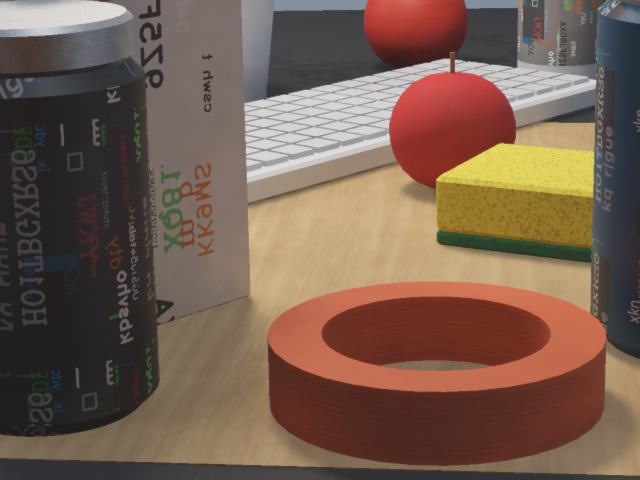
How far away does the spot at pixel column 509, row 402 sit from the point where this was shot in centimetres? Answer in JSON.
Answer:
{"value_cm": 51.5}
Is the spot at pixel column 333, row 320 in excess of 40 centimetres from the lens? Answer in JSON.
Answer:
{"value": true}
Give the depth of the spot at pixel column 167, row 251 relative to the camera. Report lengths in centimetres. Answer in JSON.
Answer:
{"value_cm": 64.6}
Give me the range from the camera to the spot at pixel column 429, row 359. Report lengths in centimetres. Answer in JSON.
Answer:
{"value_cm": 60.7}
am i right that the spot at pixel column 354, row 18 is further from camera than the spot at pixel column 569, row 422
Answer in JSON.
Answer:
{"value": true}
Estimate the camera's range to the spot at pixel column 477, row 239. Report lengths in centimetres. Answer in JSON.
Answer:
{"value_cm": 74.0}
